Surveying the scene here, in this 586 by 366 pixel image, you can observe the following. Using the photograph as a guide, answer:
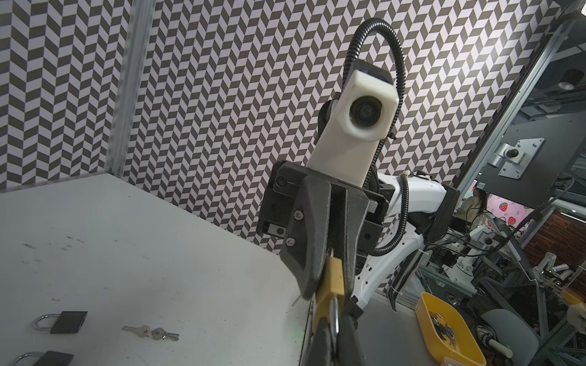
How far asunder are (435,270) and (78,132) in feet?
4.98

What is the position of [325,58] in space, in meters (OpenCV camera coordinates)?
(0.101, -0.326, 0.661)

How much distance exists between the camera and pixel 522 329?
2.587 feet

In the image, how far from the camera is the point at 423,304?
0.68m

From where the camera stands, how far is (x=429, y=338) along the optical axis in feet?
1.93

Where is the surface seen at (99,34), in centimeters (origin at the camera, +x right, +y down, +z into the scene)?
(-45.5, -33.1, 66.8)

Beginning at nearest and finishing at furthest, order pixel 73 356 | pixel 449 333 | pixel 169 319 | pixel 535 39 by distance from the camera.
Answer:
pixel 73 356 < pixel 169 319 < pixel 535 39 < pixel 449 333

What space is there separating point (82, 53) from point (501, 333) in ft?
5.45

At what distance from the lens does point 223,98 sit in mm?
745

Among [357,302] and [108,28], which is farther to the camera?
[108,28]

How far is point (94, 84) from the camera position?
70.3 centimetres

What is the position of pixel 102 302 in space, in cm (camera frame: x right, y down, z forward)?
(-31.8, 19.3, 43.1)

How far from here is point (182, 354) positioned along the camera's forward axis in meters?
0.39

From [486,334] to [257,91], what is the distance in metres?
1.26

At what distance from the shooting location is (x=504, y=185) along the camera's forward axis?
0.59 meters

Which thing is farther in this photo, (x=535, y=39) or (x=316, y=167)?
(x=535, y=39)

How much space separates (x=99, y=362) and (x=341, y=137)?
1.482 ft

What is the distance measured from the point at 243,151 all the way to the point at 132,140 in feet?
1.17

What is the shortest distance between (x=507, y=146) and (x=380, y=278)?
53.8cm

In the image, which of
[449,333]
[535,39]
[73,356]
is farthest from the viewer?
[449,333]

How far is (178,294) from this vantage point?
489 mm

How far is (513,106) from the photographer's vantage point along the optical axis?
0.56m

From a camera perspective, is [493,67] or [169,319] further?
[493,67]
